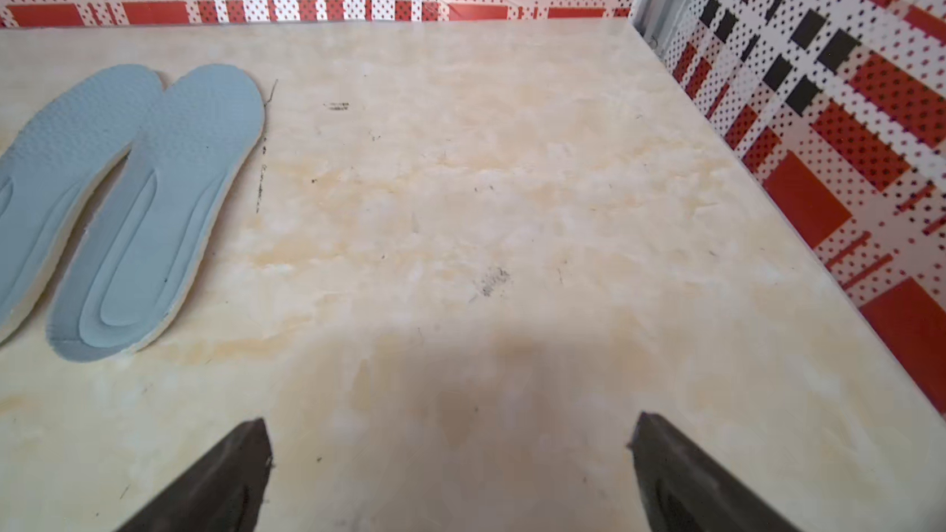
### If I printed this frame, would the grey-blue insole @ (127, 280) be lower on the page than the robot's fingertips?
no

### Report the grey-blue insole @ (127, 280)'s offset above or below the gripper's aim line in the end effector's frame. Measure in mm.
down 30

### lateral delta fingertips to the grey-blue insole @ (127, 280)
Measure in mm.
left 183

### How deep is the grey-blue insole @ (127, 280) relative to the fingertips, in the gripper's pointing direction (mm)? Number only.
119

